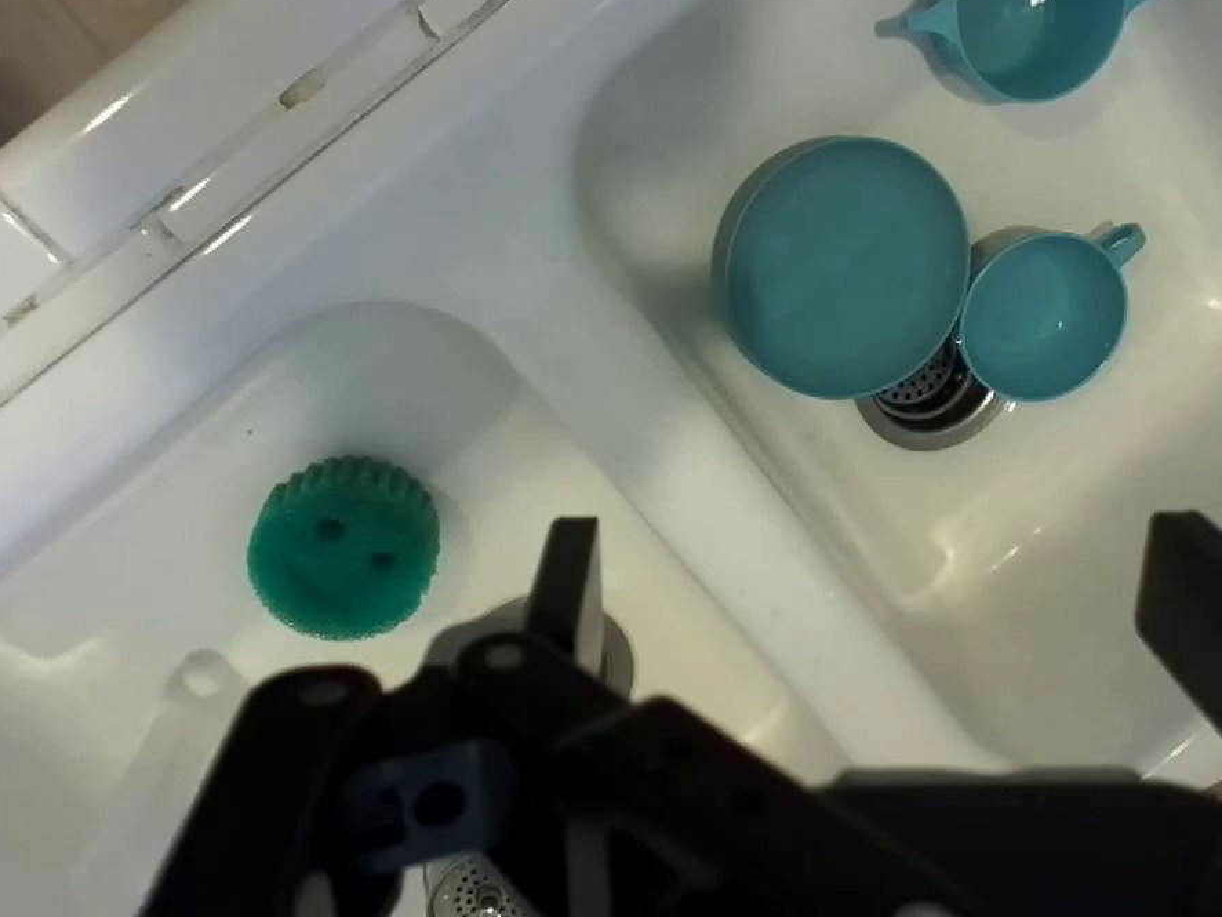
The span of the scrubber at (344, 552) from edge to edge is 9.8 cm.
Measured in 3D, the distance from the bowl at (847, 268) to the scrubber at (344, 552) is 32.0 cm.
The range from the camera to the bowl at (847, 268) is 57.4 cm.
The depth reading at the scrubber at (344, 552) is 54.8 cm.
